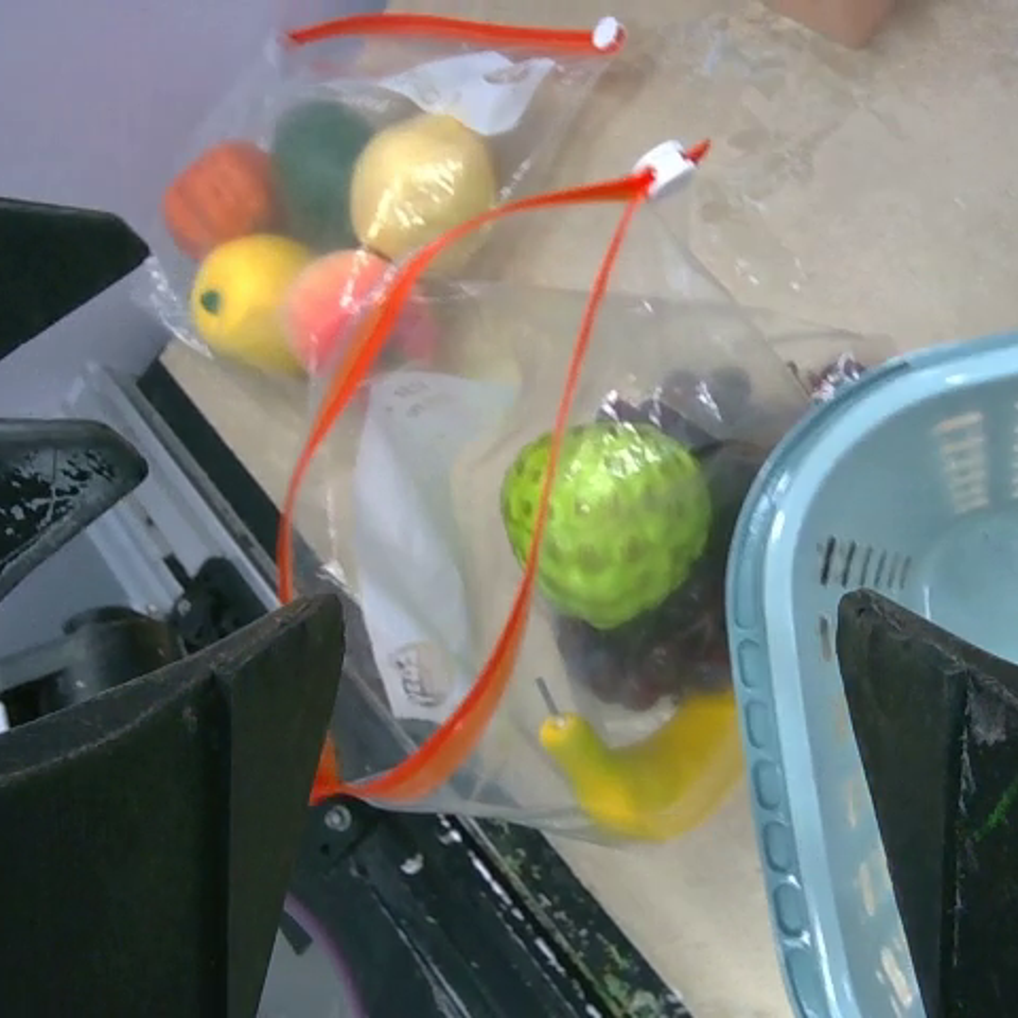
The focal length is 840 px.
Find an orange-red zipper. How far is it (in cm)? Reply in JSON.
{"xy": [569, 41], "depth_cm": 43.7}
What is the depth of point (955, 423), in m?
0.218
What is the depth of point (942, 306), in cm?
36.4
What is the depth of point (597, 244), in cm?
44.0
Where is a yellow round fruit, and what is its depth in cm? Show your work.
Pixel: (244, 276)
Edge pixels: (241, 358), (255, 234)
Size in pixels = √((255 − 241)² + (358 − 234)²) = 125 px
Real size ≈ 7.0 cm
Depth = focal length × real size ÷ size in pixels = 840 × 7.0 ÷ 125 = 47.0 cm
